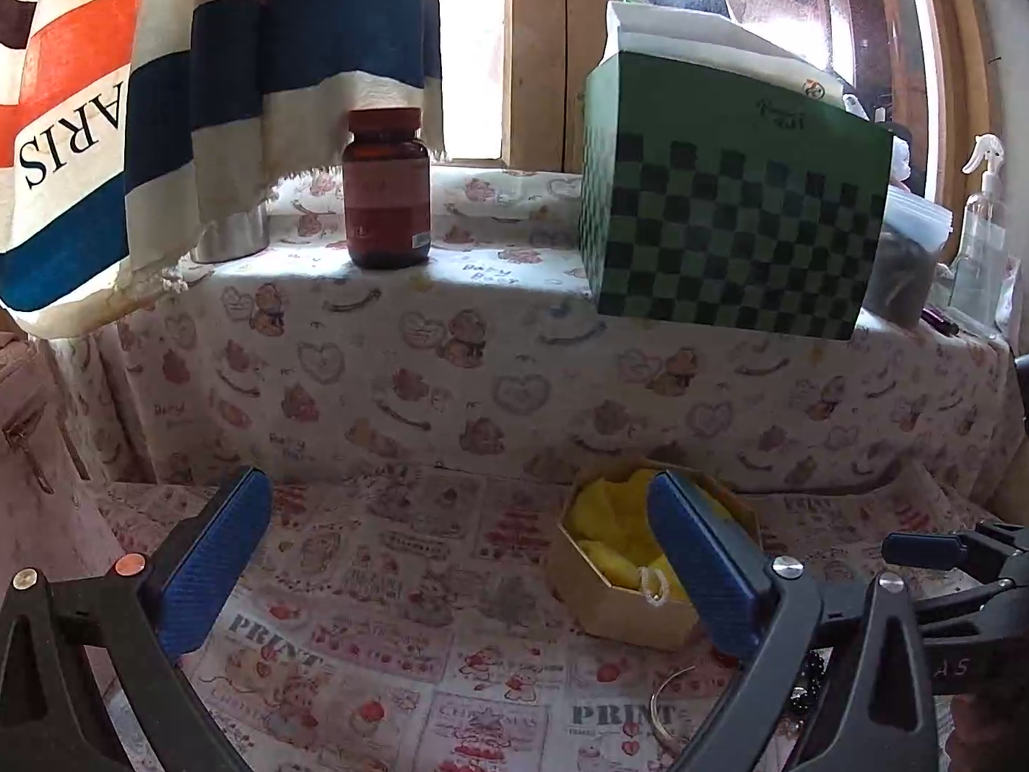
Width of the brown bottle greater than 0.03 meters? yes
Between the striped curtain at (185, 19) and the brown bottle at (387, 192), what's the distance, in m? 0.162
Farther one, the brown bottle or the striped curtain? brown bottle
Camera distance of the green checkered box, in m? 0.178
